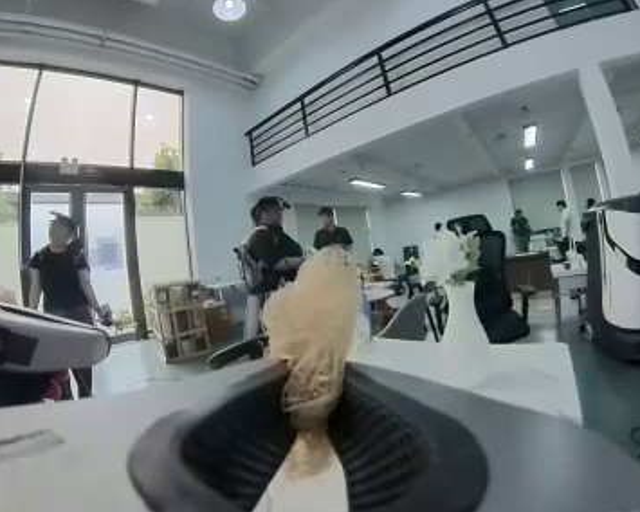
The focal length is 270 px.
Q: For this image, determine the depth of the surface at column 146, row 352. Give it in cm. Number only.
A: 326.7
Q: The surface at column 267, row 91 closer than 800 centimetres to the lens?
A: Yes
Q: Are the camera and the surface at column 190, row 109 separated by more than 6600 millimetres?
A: No
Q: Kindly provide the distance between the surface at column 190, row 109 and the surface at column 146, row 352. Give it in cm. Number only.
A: 415.6
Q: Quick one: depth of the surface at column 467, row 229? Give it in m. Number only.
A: 1.931
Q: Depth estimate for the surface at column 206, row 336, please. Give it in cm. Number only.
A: 333.0
